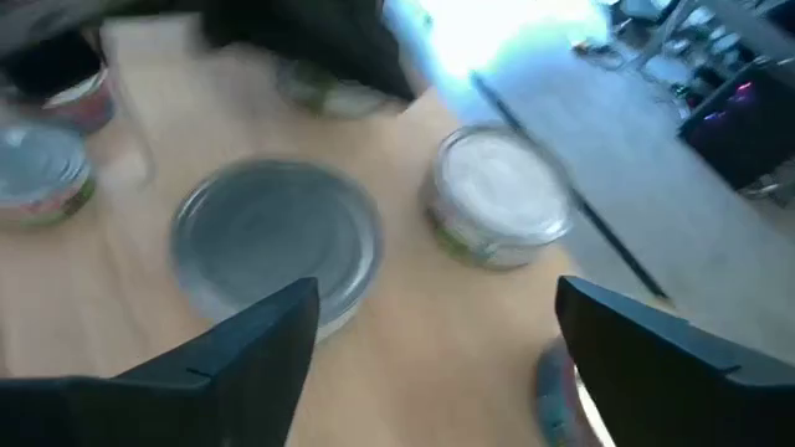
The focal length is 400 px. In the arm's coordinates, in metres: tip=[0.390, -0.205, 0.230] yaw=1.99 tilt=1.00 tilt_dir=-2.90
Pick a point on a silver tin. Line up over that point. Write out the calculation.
Silver tin: pixel (276, 236)
Going straight down, the gripper lands at: (374, 380)
Offset right in the image ≈ -0.051 m
Offset up in the image ≈ 0.047 m
Image right, in the arm's axes = (cos(yaw), sin(yaw)) = (cos(1.99), sin(1.99)) = (-0.407, 0.913)
Image up, in the arm's axes = (-sin(yaw), cos(yaw)) = (-0.913, -0.407)
Move = offset right * image right + offset up * image up = -0.051 * (-0.407, 0.913) + 0.047 * (-0.913, -0.407) = (-0.022, -0.066) m
New position = tip + move = (0.390, -0.205) + (-0.022, -0.066) = (0.368, -0.271) m
Length of the move = sqrt((-0.022)^2 + (-0.066)^2) = 0.070 m
Already lined up (within 0.02 m)? 0.070 >= 0.02, so no
